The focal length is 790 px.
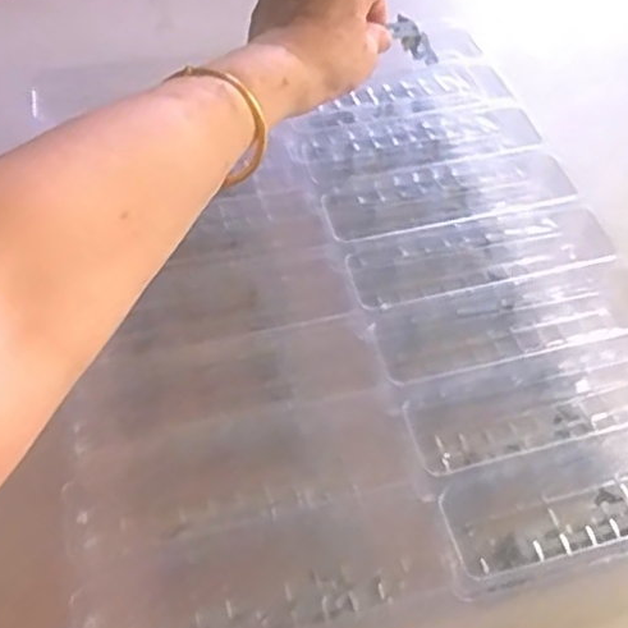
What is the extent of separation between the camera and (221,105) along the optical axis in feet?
1.289

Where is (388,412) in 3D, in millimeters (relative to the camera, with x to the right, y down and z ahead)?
(39, 52, 418)

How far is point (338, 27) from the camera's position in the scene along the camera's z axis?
46.5 cm

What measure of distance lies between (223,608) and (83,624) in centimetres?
6.2

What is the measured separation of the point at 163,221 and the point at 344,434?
14.7 cm

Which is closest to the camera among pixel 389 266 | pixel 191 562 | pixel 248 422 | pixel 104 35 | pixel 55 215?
pixel 55 215

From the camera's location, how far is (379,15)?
0.538 meters

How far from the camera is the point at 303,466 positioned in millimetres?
417

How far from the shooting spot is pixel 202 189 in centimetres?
40.6

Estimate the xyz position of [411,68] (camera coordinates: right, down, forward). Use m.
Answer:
(0.074, -0.188, 0.591)

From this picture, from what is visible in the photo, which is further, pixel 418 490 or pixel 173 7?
pixel 173 7

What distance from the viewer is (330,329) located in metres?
0.476

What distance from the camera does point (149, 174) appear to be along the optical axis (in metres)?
0.355

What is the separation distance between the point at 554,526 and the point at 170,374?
221 millimetres

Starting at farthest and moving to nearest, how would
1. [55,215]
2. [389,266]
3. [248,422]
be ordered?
[389,266], [248,422], [55,215]

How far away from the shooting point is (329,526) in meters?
0.394

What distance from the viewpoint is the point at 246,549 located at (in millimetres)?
389

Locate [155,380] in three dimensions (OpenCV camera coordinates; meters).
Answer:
(-0.088, 0.037, 0.445)

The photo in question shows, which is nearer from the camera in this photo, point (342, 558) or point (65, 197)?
point (65, 197)

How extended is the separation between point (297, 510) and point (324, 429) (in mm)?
47

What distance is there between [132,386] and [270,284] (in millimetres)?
111

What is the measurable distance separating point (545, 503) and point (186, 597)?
18.2cm

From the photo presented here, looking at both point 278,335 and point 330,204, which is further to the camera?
point 330,204
